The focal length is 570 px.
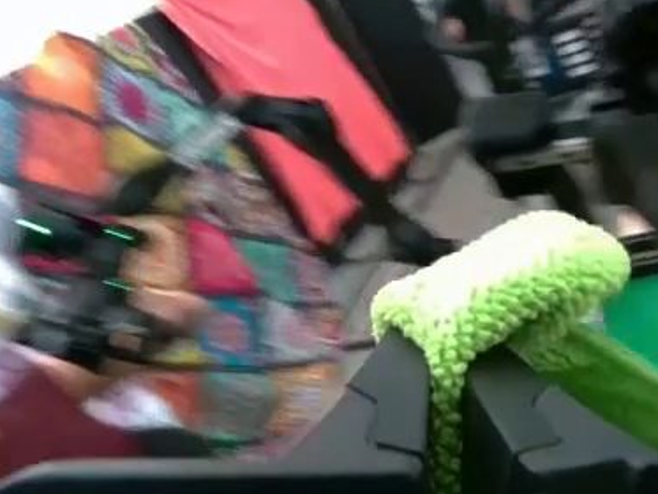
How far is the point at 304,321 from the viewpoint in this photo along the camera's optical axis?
2759 millimetres

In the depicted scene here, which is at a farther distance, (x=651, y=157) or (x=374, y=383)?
(x=651, y=157)

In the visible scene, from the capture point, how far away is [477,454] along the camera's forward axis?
0.240 feet

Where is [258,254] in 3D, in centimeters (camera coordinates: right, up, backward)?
(-31.9, -3.7, -268.2)

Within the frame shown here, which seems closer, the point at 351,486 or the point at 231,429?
the point at 351,486

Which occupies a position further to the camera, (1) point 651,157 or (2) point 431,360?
(1) point 651,157

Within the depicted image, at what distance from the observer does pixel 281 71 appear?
9.448 ft

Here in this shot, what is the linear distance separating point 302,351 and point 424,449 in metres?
2.683

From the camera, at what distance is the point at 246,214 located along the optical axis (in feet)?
8.807

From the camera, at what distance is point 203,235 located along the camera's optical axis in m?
2.508

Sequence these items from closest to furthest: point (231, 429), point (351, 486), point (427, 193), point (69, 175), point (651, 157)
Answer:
point (351, 486) → point (651, 157) → point (69, 175) → point (231, 429) → point (427, 193)

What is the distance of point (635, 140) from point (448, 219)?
2703mm

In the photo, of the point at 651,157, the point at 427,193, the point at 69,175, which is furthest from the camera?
the point at 427,193

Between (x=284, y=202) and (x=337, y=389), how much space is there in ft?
3.091

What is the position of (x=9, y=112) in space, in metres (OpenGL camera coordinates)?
(-0.956, 0.406, -1.797)

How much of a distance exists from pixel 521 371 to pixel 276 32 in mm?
3059

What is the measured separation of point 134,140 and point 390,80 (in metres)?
1.845

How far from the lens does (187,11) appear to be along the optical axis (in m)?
2.555

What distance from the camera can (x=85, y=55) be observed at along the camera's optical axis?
2.047 meters

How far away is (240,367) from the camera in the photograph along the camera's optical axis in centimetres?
247.6

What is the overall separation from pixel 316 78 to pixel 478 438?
3121 mm

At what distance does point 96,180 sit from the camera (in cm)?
190.5

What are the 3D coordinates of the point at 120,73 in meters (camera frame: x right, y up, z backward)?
(-0.742, 0.624, -2.116)
